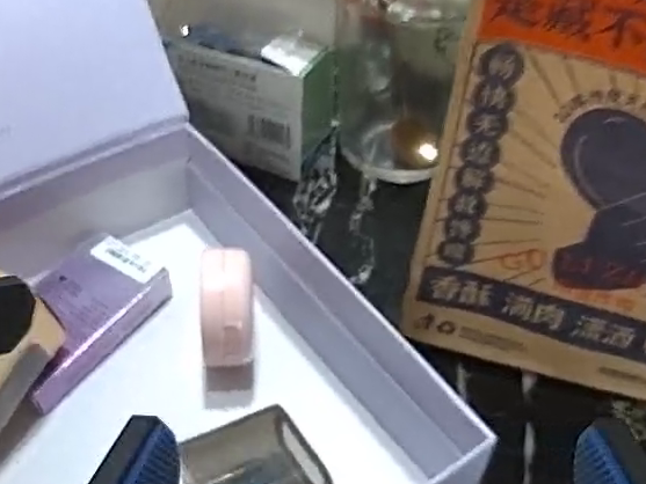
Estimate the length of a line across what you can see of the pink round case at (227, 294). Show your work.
True span ≈ 5.0 cm
Opposite edges: (227, 248), (227, 371)
Apparent span = 371 − 248 = 123 px
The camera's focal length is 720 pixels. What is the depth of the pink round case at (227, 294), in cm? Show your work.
Distance from the camera = focal length × true span ÷ apparent span = 720 × 5.0 ÷ 123 = 29.3 cm
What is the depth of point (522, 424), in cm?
29.7
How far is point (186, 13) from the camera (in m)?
0.394
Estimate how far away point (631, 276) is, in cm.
26.6
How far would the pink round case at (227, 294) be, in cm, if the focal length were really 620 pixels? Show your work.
Distance from the camera = focal length × true span ÷ apparent span = 620 × 5.0 ÷ 123 = 25.2 cm
